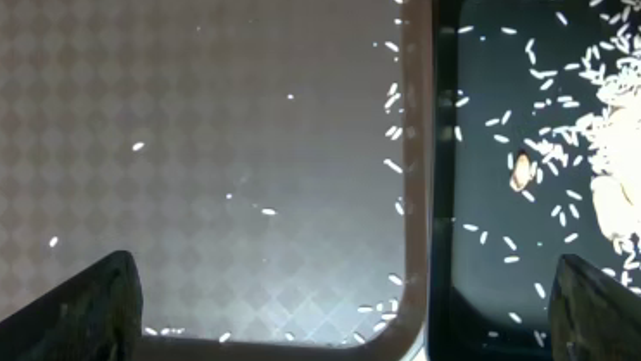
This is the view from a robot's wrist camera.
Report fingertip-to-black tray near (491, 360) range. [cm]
18.6 centimetres
